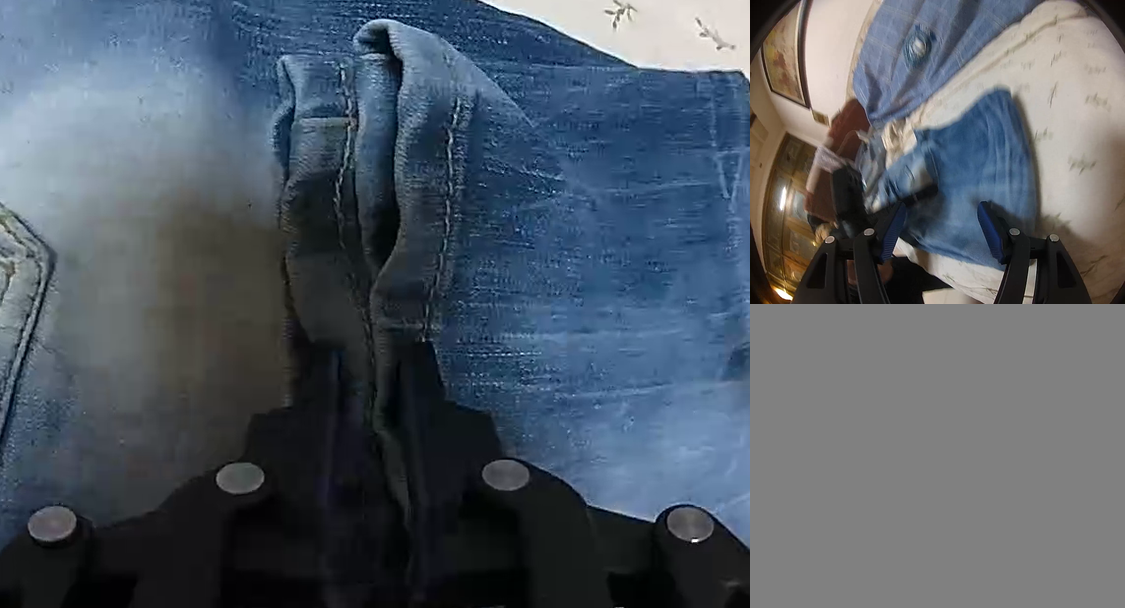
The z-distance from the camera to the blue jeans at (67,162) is 0.109 m.
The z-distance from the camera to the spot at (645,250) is 0.154 m.
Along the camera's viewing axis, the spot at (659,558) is 0.070 m out.
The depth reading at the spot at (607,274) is 0.148 m.
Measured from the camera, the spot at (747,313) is 0.164 m away.
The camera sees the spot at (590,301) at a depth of 0.145 m.
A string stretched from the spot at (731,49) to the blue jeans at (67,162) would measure 0.283 m.
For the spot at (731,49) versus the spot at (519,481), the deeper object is the spot at (731,49).
